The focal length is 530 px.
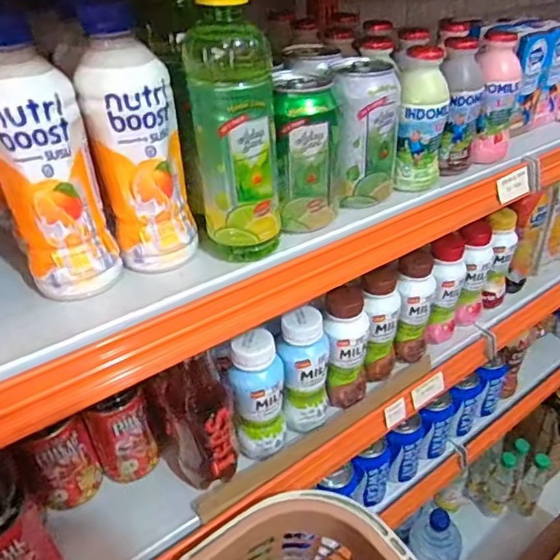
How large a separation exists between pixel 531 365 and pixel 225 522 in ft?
2.690

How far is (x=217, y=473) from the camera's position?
1.671 feet

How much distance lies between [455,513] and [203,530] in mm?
821

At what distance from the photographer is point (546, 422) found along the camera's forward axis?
108.3cm

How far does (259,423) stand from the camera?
519 mm

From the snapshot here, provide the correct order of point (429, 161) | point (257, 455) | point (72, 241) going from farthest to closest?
point (257, 455) > point (429, 161) > point (72, 241)

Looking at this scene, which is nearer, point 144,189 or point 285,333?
point 144,189

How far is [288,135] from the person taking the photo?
1.241ft

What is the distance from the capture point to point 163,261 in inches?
15.35

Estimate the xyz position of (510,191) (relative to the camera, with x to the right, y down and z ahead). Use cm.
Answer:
(23.9, -9.2, 52.3)

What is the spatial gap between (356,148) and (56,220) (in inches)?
8.91

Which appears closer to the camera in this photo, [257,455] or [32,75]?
[32,75]

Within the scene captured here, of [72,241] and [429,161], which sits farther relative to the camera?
[429,161]

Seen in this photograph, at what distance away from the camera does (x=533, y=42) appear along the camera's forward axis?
52.4 cm

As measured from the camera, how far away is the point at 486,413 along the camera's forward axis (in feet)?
2.859

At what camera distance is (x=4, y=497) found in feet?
1.328

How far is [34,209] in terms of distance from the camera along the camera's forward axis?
331 mm

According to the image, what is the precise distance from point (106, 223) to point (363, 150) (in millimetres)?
203

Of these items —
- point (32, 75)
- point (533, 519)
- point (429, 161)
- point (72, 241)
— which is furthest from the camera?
point (533, 519)

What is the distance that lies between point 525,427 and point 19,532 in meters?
0.983

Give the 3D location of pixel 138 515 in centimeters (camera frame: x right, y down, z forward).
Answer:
(-13.1, 22.0, 51.0)

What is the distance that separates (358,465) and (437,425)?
6.03 inches

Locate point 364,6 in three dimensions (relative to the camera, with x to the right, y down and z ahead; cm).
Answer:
(13.6, -43.9, 83.2)
